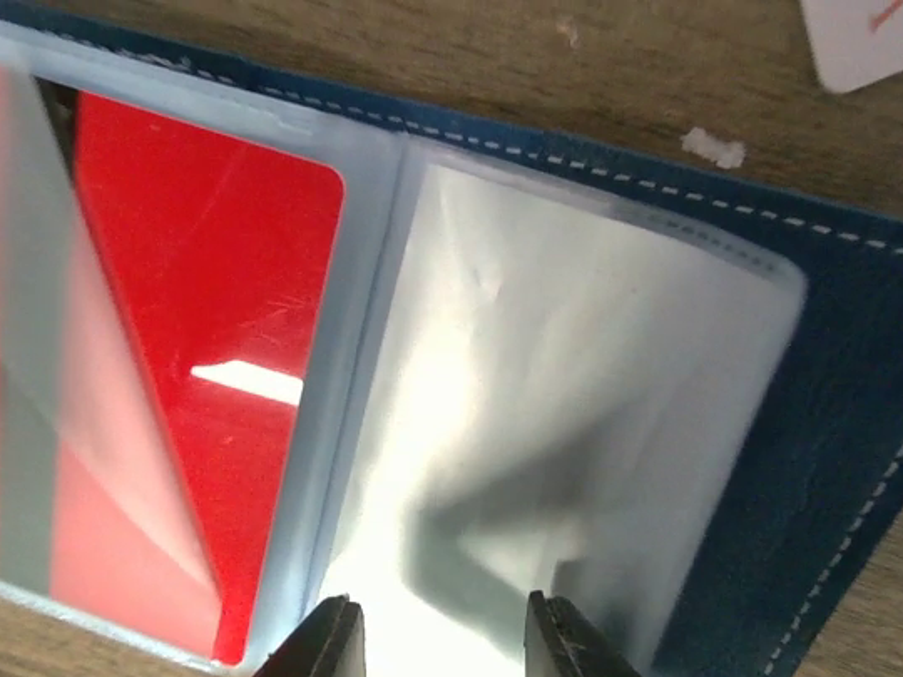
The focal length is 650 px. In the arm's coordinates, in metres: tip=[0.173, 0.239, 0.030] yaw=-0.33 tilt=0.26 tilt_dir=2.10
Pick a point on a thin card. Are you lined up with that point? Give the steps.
Thin card: at (865, 40)
Going straight down, the gripper lands at: (455, 600)
Error right in the picture ~ 0.050 m
Error up in the picture ~ 0.080 m
Picture right, in the arm's axes = (cos(yaw), sin(yaw)) = (cos(-0.33), sin(-0.33)) = (0.946, -0.324)
Picture up, in the arm's axes = (-sin(yaw), cos(yaw)) = (0.324, 0.946)
Move = error right * picture right + error up * picture up = 0.050 * (0.946, -0.324) + 0.080 * (0.324, 0.946) = (0.073, 0.059) m
Target = tip + move = (0.173, 0.239) + (0.073, 0.059) = (0.246, 0.298) m
Length of the move = sqrt(0.073**2 + 0.059**2) = 0.094 m
Lined up (within 0.02 m)? 0.094 >= 0.02, so no
